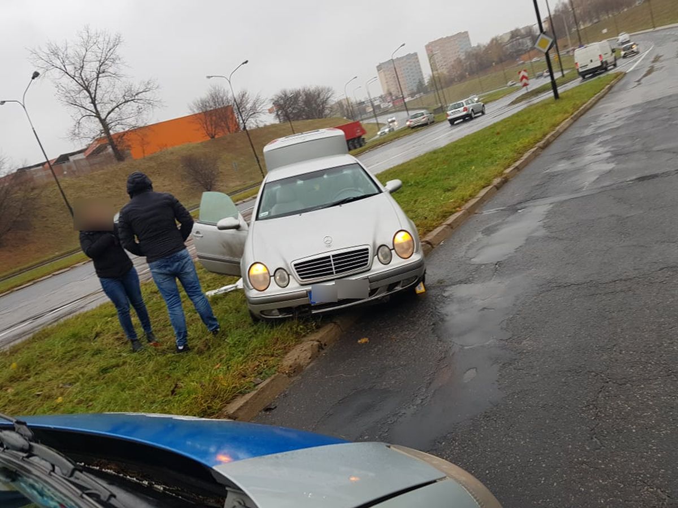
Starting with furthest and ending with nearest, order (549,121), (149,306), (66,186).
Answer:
(66,186), (549,121), (149,306)

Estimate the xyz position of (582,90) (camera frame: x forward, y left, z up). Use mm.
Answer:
(26641, -12353, 8307)

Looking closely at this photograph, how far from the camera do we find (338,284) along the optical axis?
486 centimetres

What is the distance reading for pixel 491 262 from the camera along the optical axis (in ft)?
19.9

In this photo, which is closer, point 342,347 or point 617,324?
point 617,324

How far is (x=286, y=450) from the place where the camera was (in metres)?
1.91

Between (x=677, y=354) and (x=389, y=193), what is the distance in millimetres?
3498

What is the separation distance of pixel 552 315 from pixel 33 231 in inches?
1662

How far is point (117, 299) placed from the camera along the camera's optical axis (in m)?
5.79

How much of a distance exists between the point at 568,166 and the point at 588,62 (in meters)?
38.5

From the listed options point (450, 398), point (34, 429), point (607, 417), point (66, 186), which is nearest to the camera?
point (34, 429)

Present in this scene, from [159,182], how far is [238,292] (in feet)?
154

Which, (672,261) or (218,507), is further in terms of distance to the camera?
(672,261)

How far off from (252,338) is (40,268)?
24649mm

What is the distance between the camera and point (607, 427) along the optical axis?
109 inches

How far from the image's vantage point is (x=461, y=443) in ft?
9.74

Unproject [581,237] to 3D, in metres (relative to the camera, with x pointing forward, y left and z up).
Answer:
(5.99, -2.77, 0.18)

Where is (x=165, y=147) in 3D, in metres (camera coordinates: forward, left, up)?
(72.81, 24.12, 14.78)

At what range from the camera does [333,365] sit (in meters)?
4.56

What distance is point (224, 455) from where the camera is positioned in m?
1.81

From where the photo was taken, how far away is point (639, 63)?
39.9m

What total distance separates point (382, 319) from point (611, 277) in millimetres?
2123

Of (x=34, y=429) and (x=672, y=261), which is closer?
(x=34, y=429)
